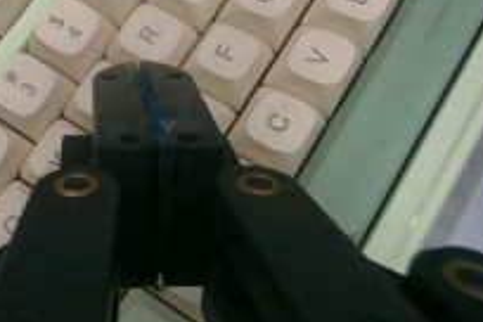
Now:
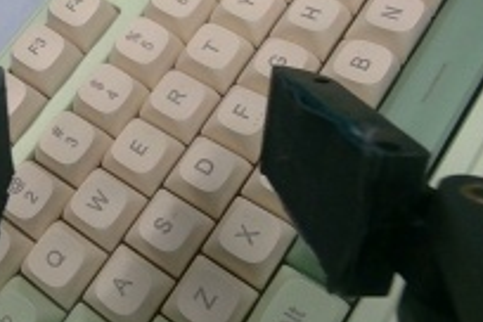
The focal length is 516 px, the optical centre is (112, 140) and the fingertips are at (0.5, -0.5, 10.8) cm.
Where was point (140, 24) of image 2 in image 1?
out of view
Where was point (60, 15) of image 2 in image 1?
out of view
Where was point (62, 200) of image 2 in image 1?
[20, 157]
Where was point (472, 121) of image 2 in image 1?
[474, 63]
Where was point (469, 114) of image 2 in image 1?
[472, 55]
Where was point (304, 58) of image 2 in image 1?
out of view
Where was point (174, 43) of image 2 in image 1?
out of view
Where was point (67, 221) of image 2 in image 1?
[25, 181]
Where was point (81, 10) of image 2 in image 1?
out of view
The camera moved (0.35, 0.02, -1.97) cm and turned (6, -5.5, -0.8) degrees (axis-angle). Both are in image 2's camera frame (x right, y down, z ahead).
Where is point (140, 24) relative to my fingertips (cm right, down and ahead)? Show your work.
Match in image 1: out of view, so can't triangulate
Estimated depth ≈ 15.7 cm
Right of the camera = (x - centre x) × depth / focal length = (140 - 112) × 15.7 / 516 = 0.9 cm
Down from the camera = (y - centre y) × depth / focal length = (24 - 140) × 15.7 / 516 = -3.5 cm
Offset = (right, down, depth) - fingertips = (0.9, -3.5, 15.7) - (0.5, -0.5, 10.8) = (0.4, -3.0, 4.9) cm
Is that point where the fingertips would close? no
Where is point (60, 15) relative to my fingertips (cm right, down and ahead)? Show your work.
Match in image 1: out of view, so can't triangulate
Estimated depth ≈ 16.3 cm
Right of the camera = (x - centre x) × depth / focal length = (60 - 112) × 16.3 / 516 = -1.6 cm
Down from the camera = (y - centre y) × depth / focal length = (15 - 140) × 16.3 / 516 = -3.9 cm
Offset = (right, down, depth) - fingertips = (-1.6, -3.9, 16.3) - (0.5, -0.5, 10.8) = (-2.1, -3.4, 5.5) cm
Is that point where the fingertips would close? no
